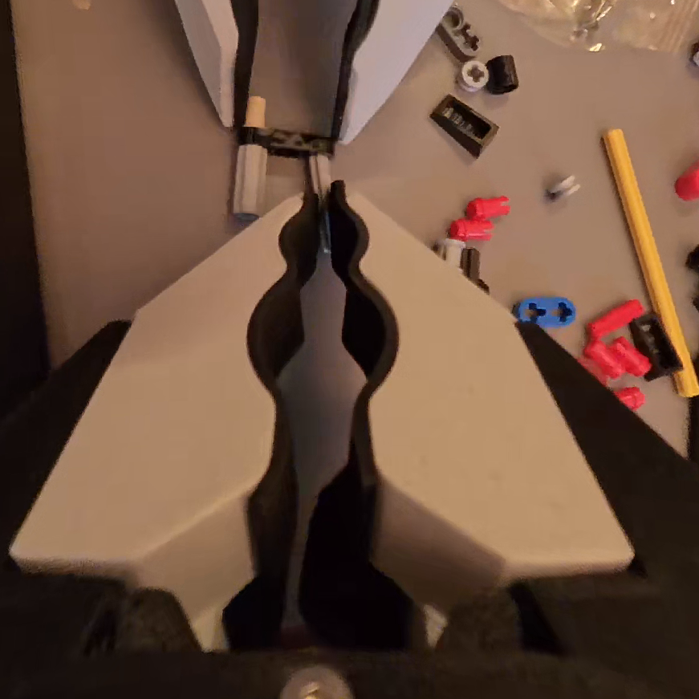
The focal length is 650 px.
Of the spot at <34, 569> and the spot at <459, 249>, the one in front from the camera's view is the spot at <34, 569>.
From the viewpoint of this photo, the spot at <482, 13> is 16.4 centimetres away.
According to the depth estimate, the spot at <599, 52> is 17.2 centimetres from the camera.
